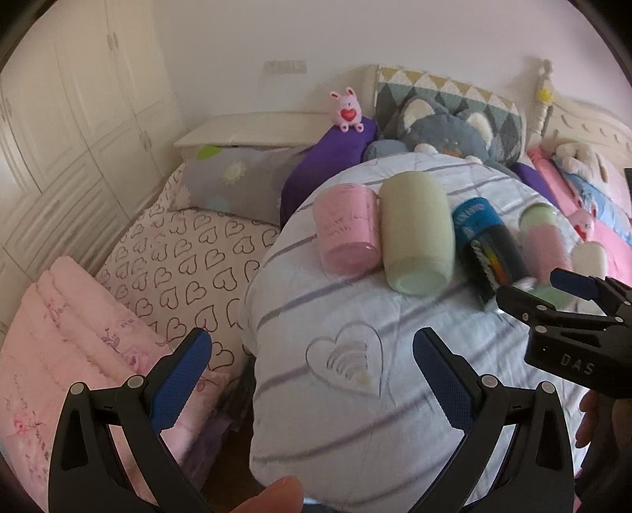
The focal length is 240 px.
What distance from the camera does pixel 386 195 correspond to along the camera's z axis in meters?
0.23

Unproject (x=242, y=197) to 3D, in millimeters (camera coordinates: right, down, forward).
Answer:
(-269, -248, 914)

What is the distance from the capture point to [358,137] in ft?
2.46

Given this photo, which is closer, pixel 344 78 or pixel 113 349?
pixel 113 349

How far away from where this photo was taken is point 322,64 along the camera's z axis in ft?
3.10

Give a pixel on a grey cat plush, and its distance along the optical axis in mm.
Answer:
(446,133), 686 mm

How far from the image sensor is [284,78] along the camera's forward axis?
1.07 meters

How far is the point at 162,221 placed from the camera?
1.01m

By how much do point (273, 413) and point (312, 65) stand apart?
4.552 ft

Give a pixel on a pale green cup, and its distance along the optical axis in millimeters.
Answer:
(415, 236), 188 millimeters

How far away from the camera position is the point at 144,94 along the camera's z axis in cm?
108.0

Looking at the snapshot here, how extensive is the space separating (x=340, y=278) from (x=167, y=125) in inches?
74.07

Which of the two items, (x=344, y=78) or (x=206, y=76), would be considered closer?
(x=344, y=78)

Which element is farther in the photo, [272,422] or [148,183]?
[148,183]

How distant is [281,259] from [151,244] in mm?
951

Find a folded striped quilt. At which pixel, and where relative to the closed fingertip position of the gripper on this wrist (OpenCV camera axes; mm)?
[355, 355], offset (37, 43, 56)

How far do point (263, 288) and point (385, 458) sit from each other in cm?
19.6

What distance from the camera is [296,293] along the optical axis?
229mm

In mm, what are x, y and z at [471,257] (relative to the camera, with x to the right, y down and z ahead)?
(160, -3, 206)

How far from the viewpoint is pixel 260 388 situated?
0.19 meters
